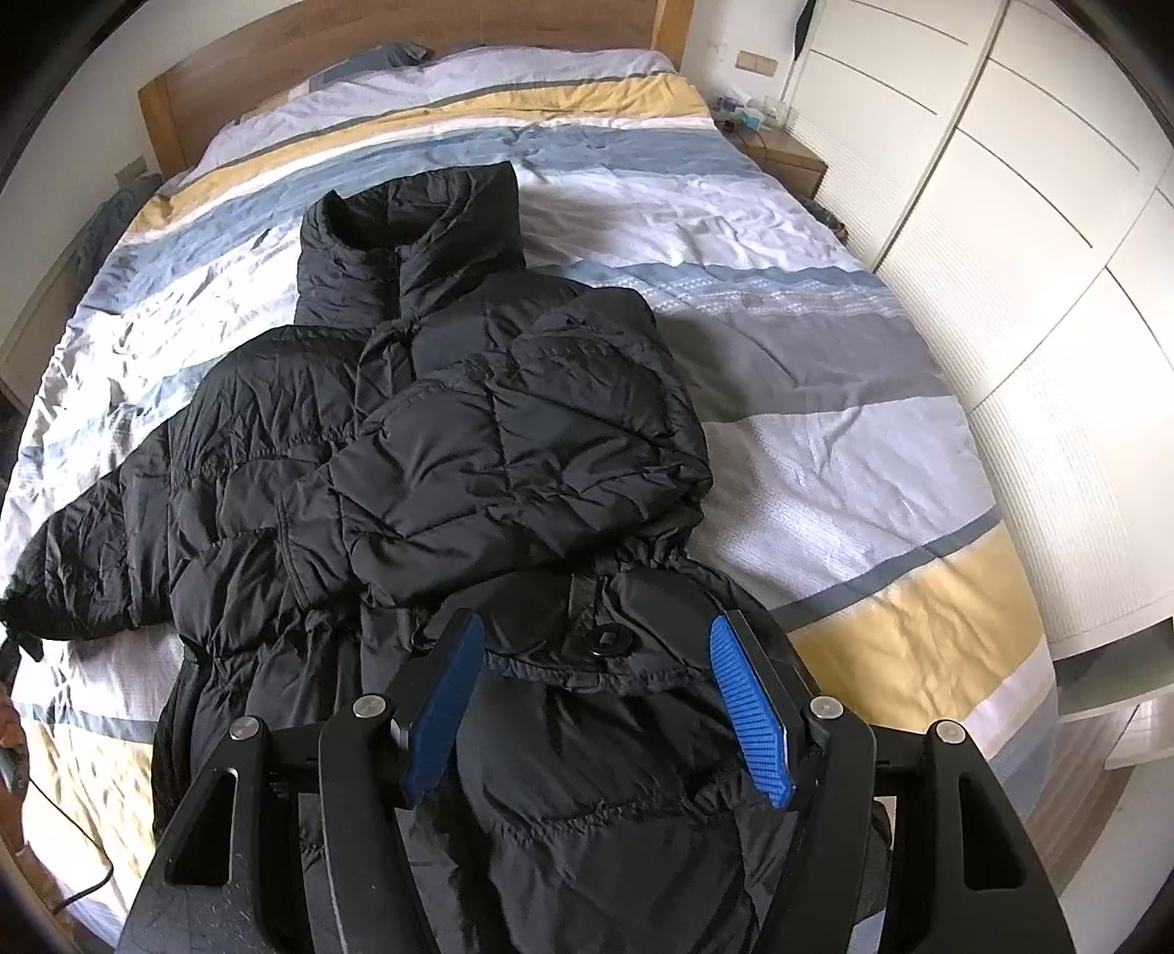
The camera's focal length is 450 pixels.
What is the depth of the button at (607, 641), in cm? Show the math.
Real size ~ 2.8 cm
Opposite edges: (588, 646), (632, 635)
Apparent size = sqrt((632 - 588)**2 + (646 - 635)**2) = 45 px
Depth = focal length * real size / apparent size = 450 * 2.8 / 45 = 28.0 cm
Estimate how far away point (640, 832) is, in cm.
22.2
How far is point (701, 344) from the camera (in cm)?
46.0
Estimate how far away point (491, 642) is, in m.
0.252
